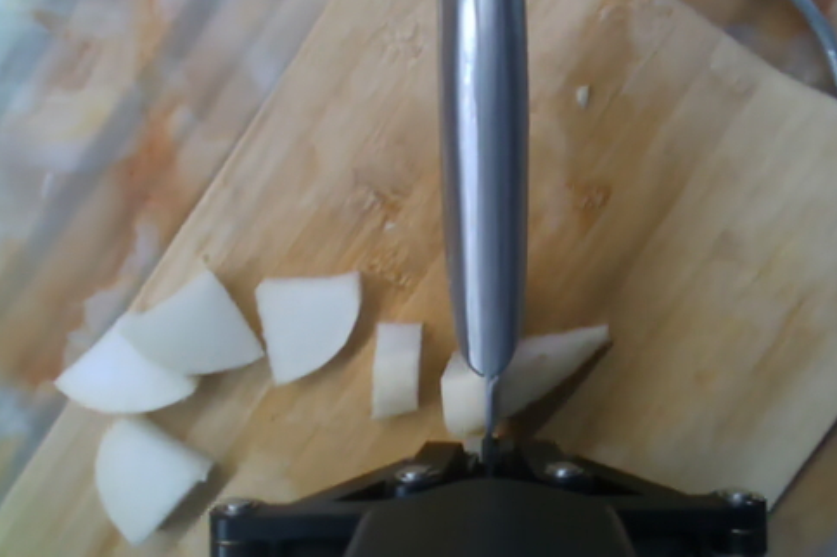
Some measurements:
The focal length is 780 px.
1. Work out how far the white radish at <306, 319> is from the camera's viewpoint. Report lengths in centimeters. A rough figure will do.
27 centimeters
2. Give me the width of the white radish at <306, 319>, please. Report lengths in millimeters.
31 millimeters
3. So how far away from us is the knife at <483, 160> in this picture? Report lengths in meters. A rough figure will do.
0.15 meters
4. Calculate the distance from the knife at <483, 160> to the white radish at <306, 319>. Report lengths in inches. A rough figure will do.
6 inches
